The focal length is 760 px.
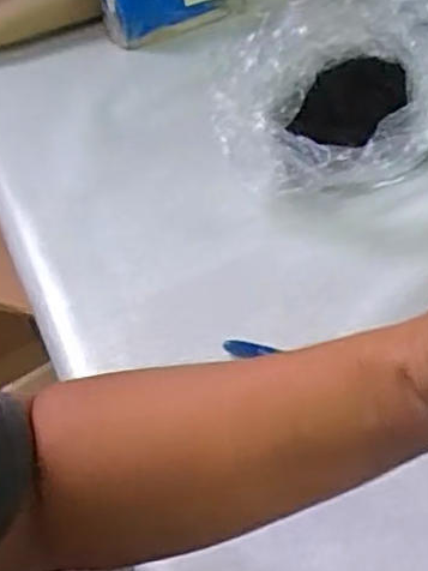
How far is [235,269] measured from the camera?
611mm

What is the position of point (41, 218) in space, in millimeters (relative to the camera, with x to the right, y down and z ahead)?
(-153, -60, 685)

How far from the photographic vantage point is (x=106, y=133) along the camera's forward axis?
738mm

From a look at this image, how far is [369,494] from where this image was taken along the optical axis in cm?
47.0

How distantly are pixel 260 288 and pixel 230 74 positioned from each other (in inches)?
7.47

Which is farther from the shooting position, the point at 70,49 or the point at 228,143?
the point at 70,49

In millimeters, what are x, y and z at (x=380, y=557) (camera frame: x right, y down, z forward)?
(95, 152, 444)

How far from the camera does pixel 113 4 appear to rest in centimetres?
83.0

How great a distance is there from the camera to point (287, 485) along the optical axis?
302mm

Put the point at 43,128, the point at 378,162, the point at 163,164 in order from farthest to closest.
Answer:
the point at 43,128
the point at 163,164
the point at 378,162

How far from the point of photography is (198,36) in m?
0.840

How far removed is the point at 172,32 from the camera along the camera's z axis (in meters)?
0.843

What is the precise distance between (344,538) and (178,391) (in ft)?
0.608

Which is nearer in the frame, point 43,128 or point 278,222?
point 278,222

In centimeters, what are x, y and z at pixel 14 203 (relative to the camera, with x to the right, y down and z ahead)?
(-18.1, -7.6, 70.3)

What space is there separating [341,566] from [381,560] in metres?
0.023

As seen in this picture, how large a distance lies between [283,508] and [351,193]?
0.372 meters

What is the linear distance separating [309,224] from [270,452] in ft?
1.192

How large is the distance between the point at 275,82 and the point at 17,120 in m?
0.284

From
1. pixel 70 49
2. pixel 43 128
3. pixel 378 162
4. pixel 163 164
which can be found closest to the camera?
pixel 378 162

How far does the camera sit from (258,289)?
609 millimetres

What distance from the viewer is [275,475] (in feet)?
0.977
